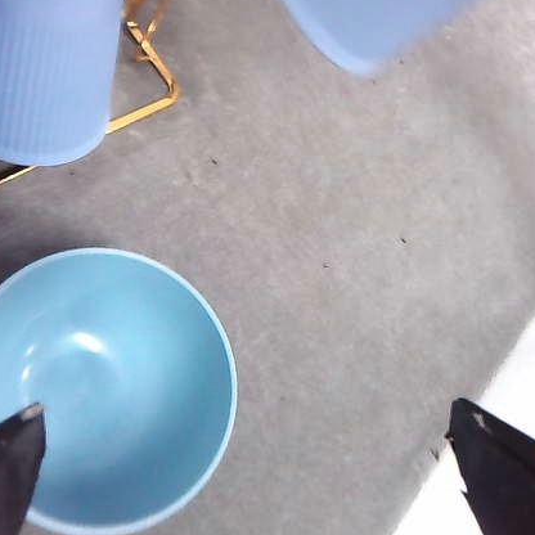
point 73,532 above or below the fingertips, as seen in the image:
below
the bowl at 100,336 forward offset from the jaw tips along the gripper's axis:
16.2cm
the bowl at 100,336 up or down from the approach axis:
down
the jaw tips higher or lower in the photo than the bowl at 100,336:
lower
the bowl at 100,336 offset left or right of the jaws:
7.6cm to the left
